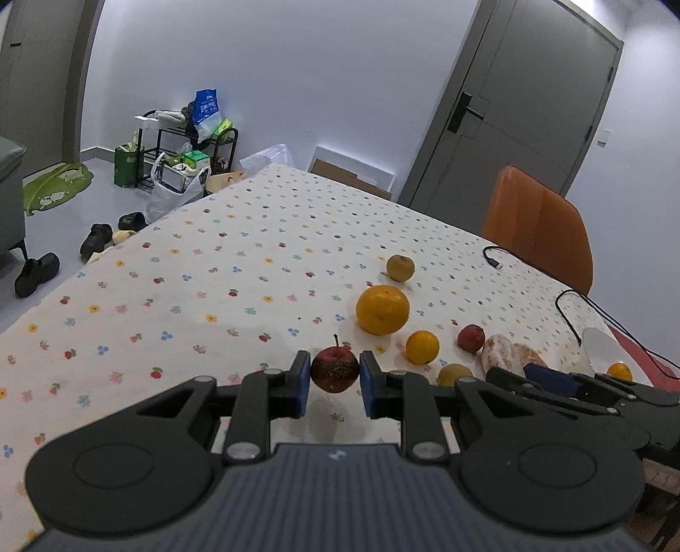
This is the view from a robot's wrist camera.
Input: Which is further into the scene, the spot at (384,249) or the spot at (311,166)?
Output: The spot at (311,166), I'd say.
Input: Say how far the spot at (224,325) is from the spot at (530,54).
Output: The distance is about 189.8cm.
Input: Kindly provide the distance between the spot at (311,166) and the spot at (402,136).
Output: Roughly 52.0cm.
Input: What is the distance between the camera and the spot at (217,223)?
Output: Close to 28.9cm.
Input: which of the spot at (224,325) and the spot at (530,54) does the camera see from farther away
Output: The more distant is the spot at (530,54).
Input: Estimate how far the spot at (375,34) lies from the spot at (217,223) in the physical scene.
Output: That's roughly 159.4cm.
